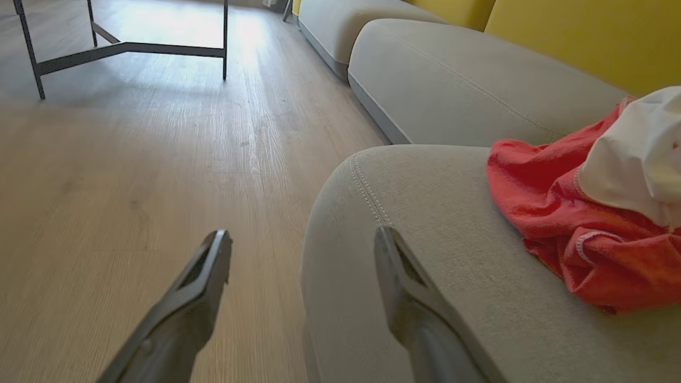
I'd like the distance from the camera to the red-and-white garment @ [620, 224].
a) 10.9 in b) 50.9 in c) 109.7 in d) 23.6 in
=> a)
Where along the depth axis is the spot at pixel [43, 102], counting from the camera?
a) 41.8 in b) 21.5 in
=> a)
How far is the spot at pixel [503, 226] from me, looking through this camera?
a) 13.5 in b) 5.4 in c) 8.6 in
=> a)
